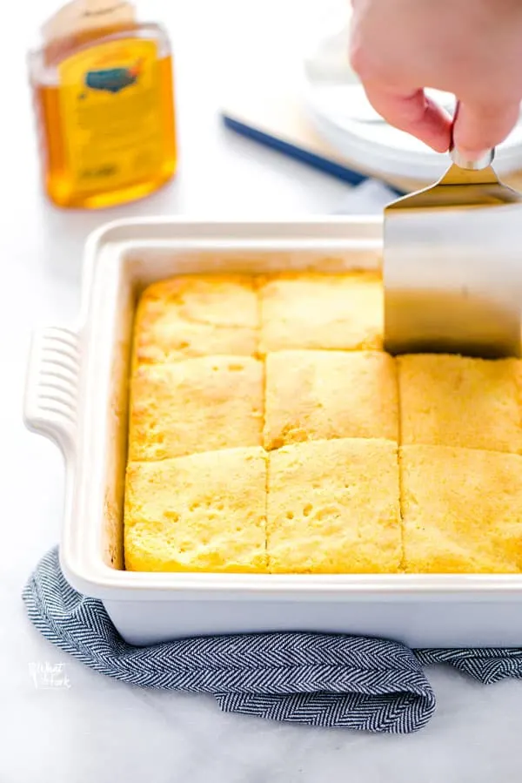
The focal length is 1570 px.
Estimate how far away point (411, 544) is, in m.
0.807
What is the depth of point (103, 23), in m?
1.015
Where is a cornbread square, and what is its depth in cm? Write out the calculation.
Position in the image: (197, 512)
Edge pixels: (124, 529), (264, 498)
Apparent size = √((264 − 124)² + (529 − 498)²) = 143 px
True size ≈ 7.5 cm
Depth = focal length × true size ÷ apparent size = 1570 × 7.5 ÷ 143 = 82.3 cm
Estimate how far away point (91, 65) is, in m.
1.013
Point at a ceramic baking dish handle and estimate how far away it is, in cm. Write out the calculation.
Position in the image: (53, 386)
Edge pixels: (53, 327), (66, 455)
Apparent size = √((66 − 53)² + (455 − 327)²) = 129 px
True size ≈ 6.9 cm
Depth = focal length × true size ÷ apparent size = 1570 × 6.9 ÷ 129 = 84.0 cm
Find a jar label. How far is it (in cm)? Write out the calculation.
Position in the image: (112, 114)
Edge pixels: (107, 187), (116, 41)
Apparent size = √((116 − 107)² + (187 − 41)²) = 146 px
True size ≈ 9.8 cm
Depth = focal length × true size ÷ apparent size = 1570 × 9.8 ÷ 146 = 105.4 cm
